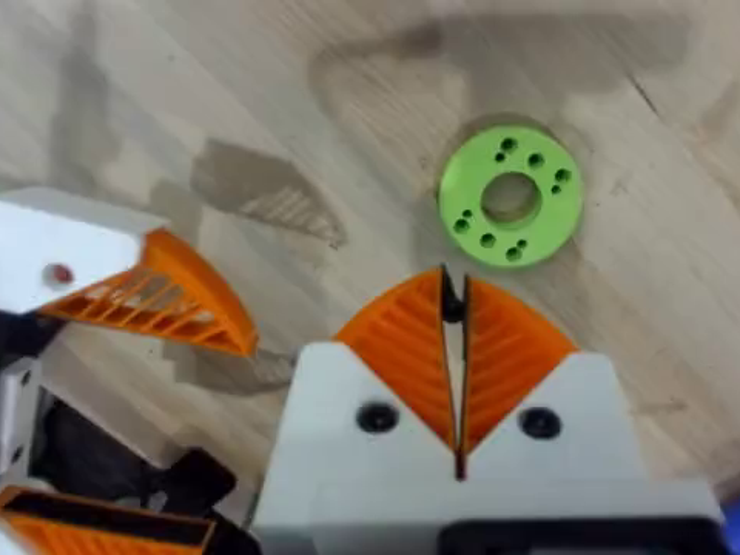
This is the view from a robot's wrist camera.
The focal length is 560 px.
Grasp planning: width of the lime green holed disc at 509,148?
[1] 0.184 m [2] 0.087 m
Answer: 2
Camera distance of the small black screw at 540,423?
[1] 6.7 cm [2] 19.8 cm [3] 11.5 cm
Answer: 3
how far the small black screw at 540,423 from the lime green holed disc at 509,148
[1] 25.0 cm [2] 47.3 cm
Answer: 1
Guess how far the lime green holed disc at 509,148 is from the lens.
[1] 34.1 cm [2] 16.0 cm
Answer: 1
